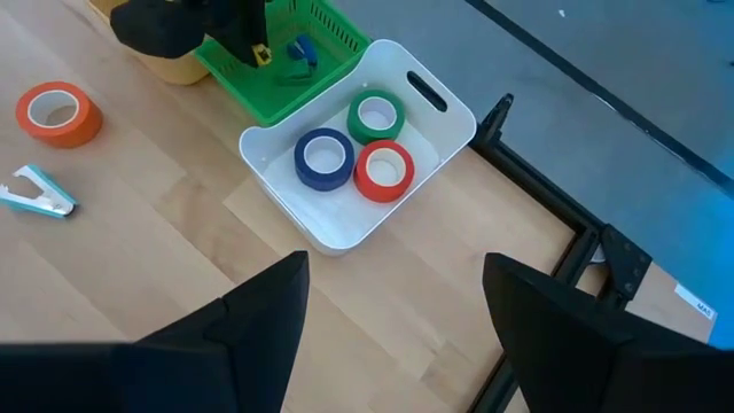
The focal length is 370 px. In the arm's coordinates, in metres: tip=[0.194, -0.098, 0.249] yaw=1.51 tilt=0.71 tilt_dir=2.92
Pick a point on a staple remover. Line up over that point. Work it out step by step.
Staple remover: pixel (54, 202)
Where the gripper would land: (339, 316)
Gap right in the picture: about -0.266 m
Gap up in the picture: about 0.097 m
Picture right, in the arm's axes = (cos(yaw), sin(yaw)) = (cos(1.51), sin(1.51)) = (0.061, 0.998)
Picture up, in the arm's axes = (-sin(yaw), cos(yaw)) = (-0.998, 0.061)
Move = gap right * picture right + gap up * picture up = -0.266 * (0.061, 0.998) + 0.097 * (-0.998, 0.061) = (-0.113, -0.260) m
New position = tip + move = (0.194, -0.098) + (-0.113, -0.260) = (0.081, -0.358) m
Length of the move = sqrt((-0.113)^2 + (-0.260)^2) = 0.283 m
Lined up before moving (within 0.02 m)? 0.283 >= 0.02, so no
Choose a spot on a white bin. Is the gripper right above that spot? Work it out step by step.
White bin: pixel (453, 115)
Where the gripper would land: (339, 316)
Gap right in the picture: about 0.106 m
Gap up in the picture: about 0.194 m
Picture right, in the arm's axes = (cos(yaw), sin(yaw)) = (cos(1.51), sin(1.51)) = (0.061, 0.998)
Picture up, in the arm's axes = (-sin(yaw), cos(yaw)) = (-0.998, 0.061)
Move = gap right * picture right + gap up * picture up = 0.106 * (0.061, 0.998) + 0.194 * (-0.998, 0.061) = (-0.187, 0.118) m
New position = tip + move = (0.194, -0.098) + (-0.187, 0.118) = (0.007, 0.020) m
Length of the move = sqrt((-0.187)^2 + 0.118^2) = 0.221 m
Lined up (within 0.02 m)? 0.221 >= 0.02, so no
